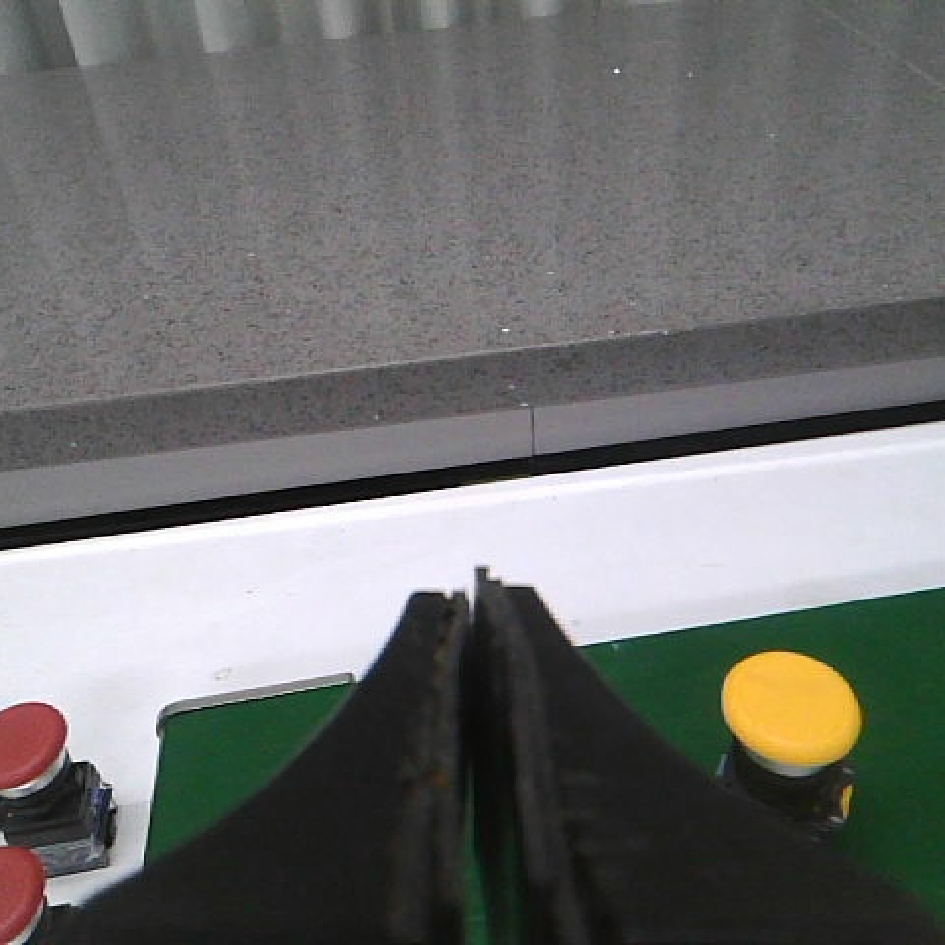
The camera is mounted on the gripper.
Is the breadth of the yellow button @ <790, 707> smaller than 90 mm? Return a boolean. True
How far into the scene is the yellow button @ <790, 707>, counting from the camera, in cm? 27.9 cm
